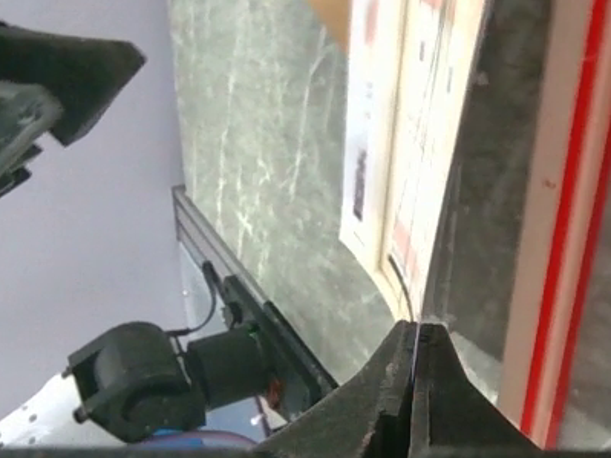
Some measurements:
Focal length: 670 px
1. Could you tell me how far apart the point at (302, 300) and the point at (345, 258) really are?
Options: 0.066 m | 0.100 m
0.100 m
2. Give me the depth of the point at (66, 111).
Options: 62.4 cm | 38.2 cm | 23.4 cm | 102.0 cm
38.2 cm
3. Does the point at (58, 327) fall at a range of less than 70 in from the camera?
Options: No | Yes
Yes
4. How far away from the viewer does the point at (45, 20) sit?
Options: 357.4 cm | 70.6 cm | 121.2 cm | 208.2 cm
70.6 cm
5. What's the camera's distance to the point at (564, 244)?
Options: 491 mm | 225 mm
225 mm
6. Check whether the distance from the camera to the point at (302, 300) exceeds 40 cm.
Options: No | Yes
Yes
